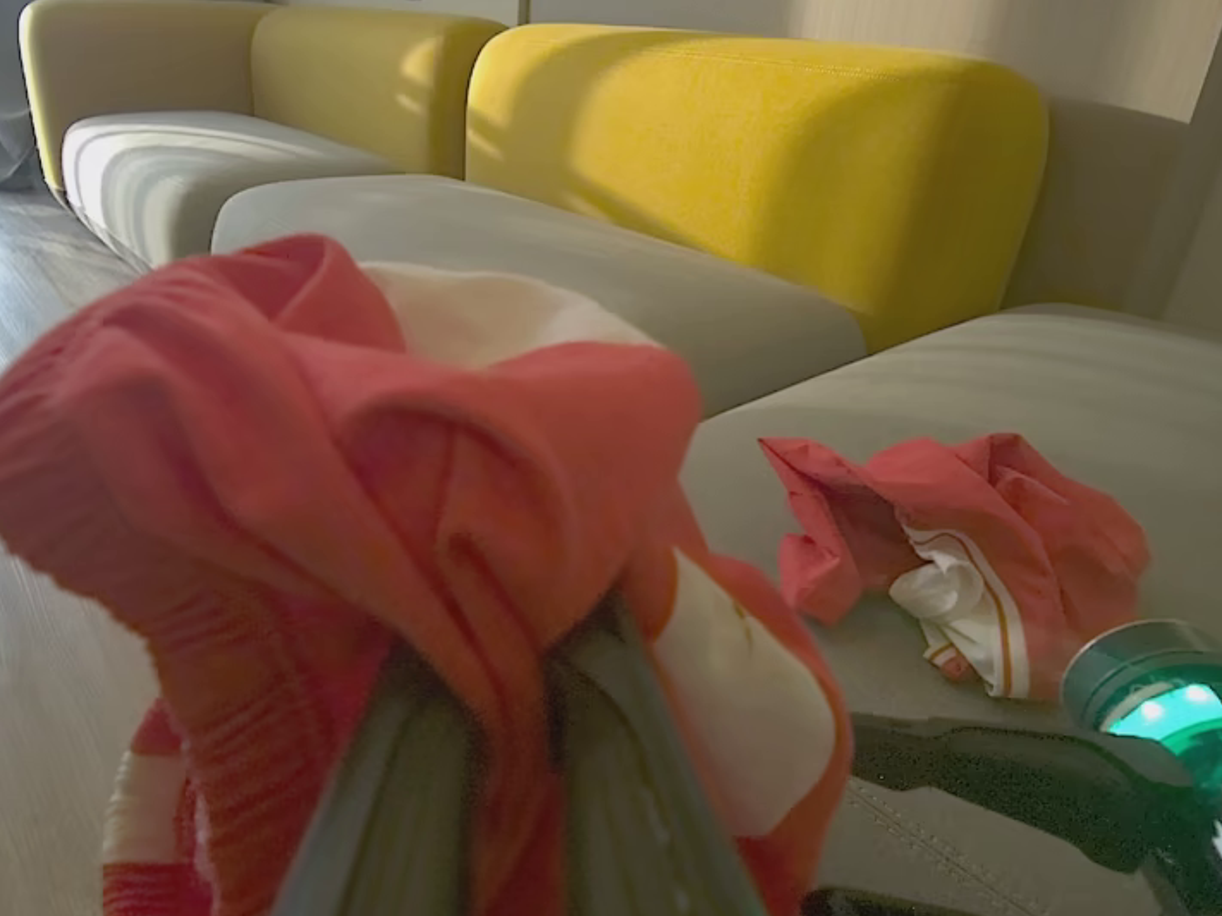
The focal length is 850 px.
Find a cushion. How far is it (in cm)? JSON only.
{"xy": [157, 164], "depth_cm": 185.4}
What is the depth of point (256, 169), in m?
1.753
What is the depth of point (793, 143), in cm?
121.6
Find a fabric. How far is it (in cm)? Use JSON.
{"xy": [822, 158], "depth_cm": 118.7}
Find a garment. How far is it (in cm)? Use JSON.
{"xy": [959, 528], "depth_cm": 45.6}
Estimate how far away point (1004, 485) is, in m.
0.474
